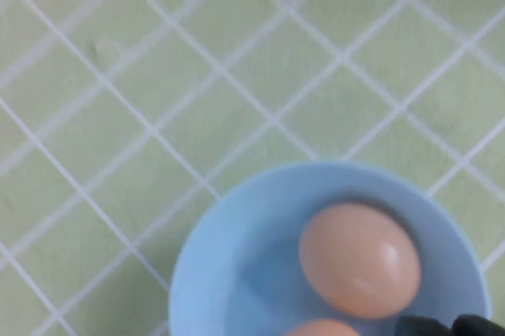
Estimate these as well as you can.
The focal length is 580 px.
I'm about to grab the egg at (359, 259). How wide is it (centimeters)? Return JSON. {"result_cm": 5.4}
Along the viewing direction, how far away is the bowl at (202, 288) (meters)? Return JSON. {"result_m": 0.263}
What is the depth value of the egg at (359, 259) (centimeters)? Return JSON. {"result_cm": 23.9}
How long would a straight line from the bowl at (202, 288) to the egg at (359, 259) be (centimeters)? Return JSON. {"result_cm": 7.0}
